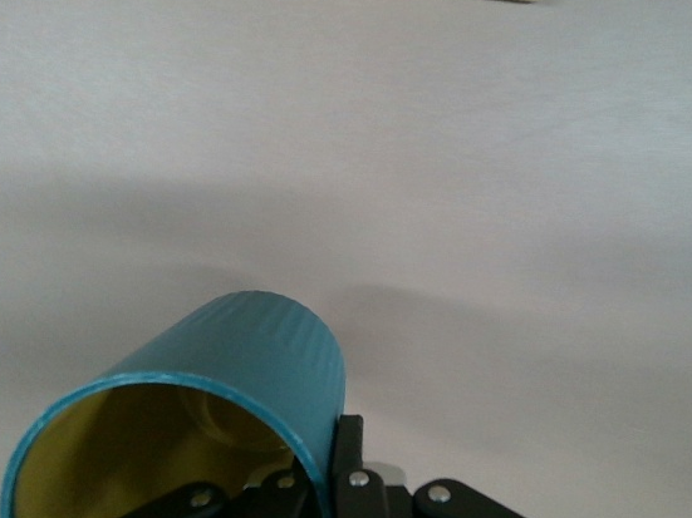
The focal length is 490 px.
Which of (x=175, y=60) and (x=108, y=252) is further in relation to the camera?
(x=108, y=252)

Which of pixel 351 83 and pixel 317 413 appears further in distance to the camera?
pixel 351 83

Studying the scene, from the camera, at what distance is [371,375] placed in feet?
0.96

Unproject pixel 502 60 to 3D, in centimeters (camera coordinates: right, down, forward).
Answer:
(8.2, -10.4, 25.0)

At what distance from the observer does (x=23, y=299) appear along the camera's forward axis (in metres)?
0.31

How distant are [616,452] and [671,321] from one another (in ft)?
0.28

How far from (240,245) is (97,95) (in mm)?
116

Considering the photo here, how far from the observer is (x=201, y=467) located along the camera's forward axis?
0.20m

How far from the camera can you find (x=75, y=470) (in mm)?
150

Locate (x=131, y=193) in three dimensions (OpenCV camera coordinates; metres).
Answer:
(-0.125, -0.038, 0.288)

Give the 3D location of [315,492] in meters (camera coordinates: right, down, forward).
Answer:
(-0.008, 0.059, 0.122)

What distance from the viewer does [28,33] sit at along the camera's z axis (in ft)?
0.91

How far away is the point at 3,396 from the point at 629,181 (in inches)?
16.13

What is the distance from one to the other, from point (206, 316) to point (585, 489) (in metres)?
0.26

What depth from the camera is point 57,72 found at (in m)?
0.28

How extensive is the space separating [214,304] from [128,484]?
68 millimetres

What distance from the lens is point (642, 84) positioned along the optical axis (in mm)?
244

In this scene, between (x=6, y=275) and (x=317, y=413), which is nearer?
(x=317, y=413)

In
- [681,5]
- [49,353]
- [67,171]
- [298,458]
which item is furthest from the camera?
[49,353]

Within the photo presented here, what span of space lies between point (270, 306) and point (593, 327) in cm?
19.3

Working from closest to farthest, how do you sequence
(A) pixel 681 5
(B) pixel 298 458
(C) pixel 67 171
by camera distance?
(B) pixel 298 458, (A) pixel 681 5, (C) pixel 67 171

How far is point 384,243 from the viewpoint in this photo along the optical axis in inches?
10.86

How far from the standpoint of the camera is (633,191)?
0.25 meters
